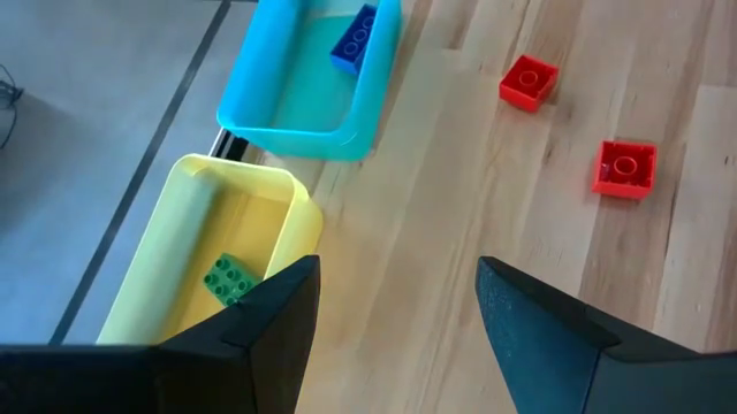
Q1. If a laser pointer's dot moved from the green block at pixel (228,281) to the blue brick at pixel (349,51) on a screen displaying this picture, would it travel right or left?
A1. right

Q2. If things can only be pushed rightward in the camera's view, which of the green block at pixel (228,281) or the blue brick at pixel (349,51) should be pushed to widen the gap between them?
A2. the blue brick

Q3. To get the red block at pixel (527,82) out of the picture by the shortest sideways route, do I slide it right or left?
A3. right

Q4. Which of the green block at pixel (228,281) or the blue brick at pixel (349,51) survives longer if the picture is cropped downward from its top?
A4. the green block

